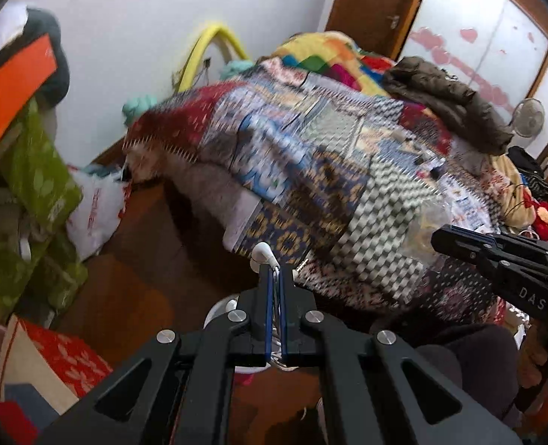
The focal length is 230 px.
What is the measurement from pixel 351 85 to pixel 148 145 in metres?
0.69

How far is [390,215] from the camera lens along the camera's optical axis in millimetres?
390

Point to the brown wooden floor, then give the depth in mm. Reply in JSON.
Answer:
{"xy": [134, 286], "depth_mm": 638}

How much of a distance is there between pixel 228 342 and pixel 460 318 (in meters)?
0.56

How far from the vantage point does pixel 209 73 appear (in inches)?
46.85

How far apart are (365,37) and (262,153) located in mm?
2891

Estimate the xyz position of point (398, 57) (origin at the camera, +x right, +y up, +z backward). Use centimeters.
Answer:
(122.0, 160.0, -157.0)

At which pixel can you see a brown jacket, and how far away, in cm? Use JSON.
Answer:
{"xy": [449, 99], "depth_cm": 52.9}

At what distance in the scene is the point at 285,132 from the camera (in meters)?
0.39

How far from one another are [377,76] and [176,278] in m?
1.07

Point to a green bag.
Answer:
[37,181]

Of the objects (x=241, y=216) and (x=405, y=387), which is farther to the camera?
(x=241, y=216)

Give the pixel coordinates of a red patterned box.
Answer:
[67, 361]

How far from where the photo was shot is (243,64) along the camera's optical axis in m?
0.73

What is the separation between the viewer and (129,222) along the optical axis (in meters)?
0.76

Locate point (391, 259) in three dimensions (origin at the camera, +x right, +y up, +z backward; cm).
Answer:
(21.7, -7.0, -38.3)

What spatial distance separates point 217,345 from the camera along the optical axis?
64 millimetres

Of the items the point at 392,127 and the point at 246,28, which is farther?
the point at 246,28

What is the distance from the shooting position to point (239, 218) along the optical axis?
1.218 ft

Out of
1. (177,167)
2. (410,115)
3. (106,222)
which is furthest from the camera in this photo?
(106,222)

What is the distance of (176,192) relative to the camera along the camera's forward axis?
1.998 feet
